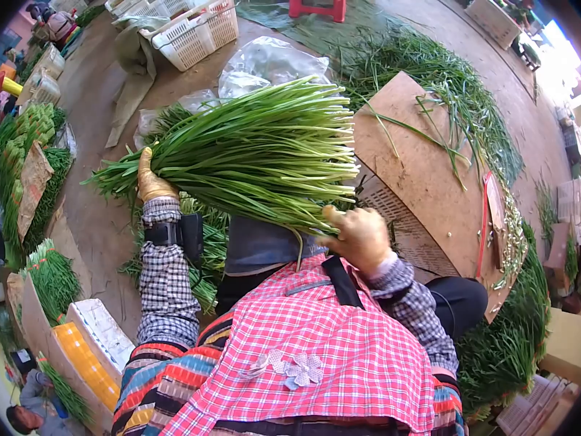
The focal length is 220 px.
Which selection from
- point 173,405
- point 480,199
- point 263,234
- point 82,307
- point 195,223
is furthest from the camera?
point 82,307

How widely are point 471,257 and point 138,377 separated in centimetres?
72.6

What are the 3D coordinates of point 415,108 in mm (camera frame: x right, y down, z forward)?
(343, -302, 485)

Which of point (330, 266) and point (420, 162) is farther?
point (420, 162)

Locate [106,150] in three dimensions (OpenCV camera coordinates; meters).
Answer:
(-1.006, -0.387, 0.875)

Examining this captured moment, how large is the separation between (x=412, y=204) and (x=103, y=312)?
139.4 centimetres

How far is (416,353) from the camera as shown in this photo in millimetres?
183

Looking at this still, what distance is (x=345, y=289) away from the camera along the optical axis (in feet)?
1.011

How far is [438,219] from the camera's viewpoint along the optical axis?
457 mm

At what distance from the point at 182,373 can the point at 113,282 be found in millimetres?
1067

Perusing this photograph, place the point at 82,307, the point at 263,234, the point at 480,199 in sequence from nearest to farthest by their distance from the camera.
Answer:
1. the point at 263,234
2. the point at 480,199
3. the point at 82,307

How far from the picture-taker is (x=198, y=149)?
0.346 meters

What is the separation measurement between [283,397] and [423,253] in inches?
24.29

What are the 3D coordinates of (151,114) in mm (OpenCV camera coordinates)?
(-658, -504, 832)

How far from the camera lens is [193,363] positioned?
163 millimetres

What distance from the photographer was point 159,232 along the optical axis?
0.318 m

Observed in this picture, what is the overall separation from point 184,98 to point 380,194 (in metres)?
0.871

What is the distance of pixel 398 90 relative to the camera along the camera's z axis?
47.8cm

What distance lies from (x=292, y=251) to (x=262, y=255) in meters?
0.055

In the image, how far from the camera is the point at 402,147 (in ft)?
1.556

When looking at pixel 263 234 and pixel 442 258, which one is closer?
pixel 263 234

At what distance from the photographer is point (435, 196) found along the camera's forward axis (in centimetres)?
46.1

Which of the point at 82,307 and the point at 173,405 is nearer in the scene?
the point at 173,405
